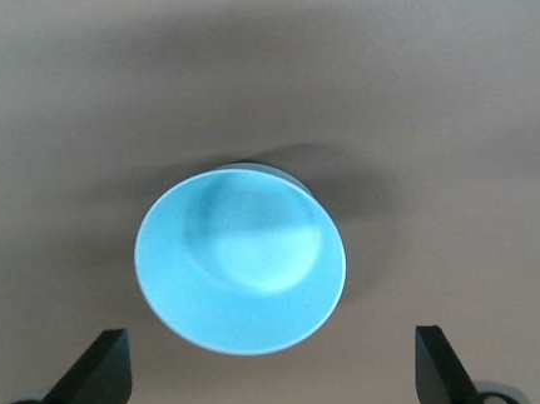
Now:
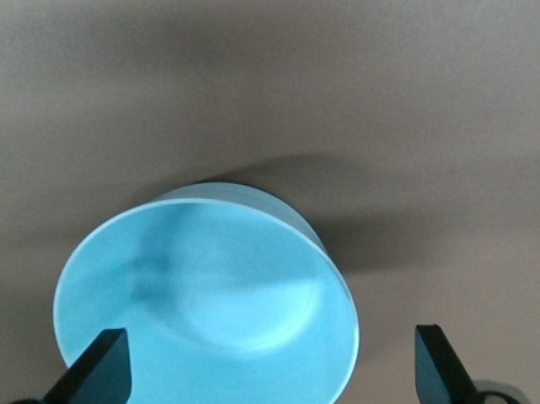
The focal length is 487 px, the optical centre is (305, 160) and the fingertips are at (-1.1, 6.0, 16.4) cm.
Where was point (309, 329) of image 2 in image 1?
[310, 274]
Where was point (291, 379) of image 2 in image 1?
[296, 307]
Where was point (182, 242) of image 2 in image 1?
[218, 207]
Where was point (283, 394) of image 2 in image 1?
[290, 317]
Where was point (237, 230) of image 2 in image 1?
[258, 198]
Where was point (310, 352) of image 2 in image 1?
[310, 288]
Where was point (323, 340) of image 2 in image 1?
[320, 280]
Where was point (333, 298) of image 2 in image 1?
[329, 247]
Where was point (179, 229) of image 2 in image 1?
[216, 197]
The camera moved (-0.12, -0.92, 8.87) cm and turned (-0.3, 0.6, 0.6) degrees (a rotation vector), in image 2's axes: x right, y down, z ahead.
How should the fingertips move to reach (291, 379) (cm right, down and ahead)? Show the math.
Same point in image 1: (296, 307)
Lens distortion: small
Without the rotation = (296, 307) rotated by (0.3, -0.6, -0.6) degrees = (292, 304)
Parallax in y = 304 - 379 = -75 px
Pixels from centre = 304 - 160 = 144 px
Depth = (focal length * move down - pixels from centre * move ahead) / parallax = (487 * (-0.92) - 144 * 8.87) / (-75) = (-448.04 - 1277.28) / (-75) = -1725.32 / (-75) = 23.0 cm
Right of the camera = (x - centre x) * depth / focal length = (291 - 305) * 23.0 / 487 = -0.7 cm
Down from the camera = (y - centre y) * depth / focal length = (379 - 160) * 23.0 / 487 = 10.3 cm
From the fingertips = (right, down, depth) - fingertips = (-0.7, 10.3, 23.0) - (-1.1, 6.0, 16.4) = (0.4, 4.3, 6.6) cm
If I closed now, would that point be between the fingertips? no
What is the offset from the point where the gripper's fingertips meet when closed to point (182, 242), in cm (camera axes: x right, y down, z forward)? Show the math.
Same point in image 1: (218, 207)
Lens distortion: small
Without the rotation = (218, 207) rotated by (0.3, -0.6, -0.6) degrees = (213, 205)
Parallax in y = 205 - 242 = -37 px
Pixels from centre = 205 - 160 = 45 px
Depth = (focal length * move down - pixels from centre * move ahead) / parallax = (487 * (-0.92) - 45 * 8.87) / (-37) = (-448.04 - 399.15) / (-37) = -847.19 / (-37) = 22.9 cm
Right of the camera = (x - centre x) * depth / focal length = (182 - 305) * 22.9 / 487 = -5.8 cm
Down from the camera = (y - centre y) * depth / focal length = (242 - 160) * 22.9 / 487 = 3.9 cm
From the fingertips = (right, down, depth) - fingertips = (-5.8, 3.9, 22.9) - (-1.1, 6.0, 16.4) = (-4.7, -2.1, 6.5) cm
If I closed now, would that point be between the fingertips? no
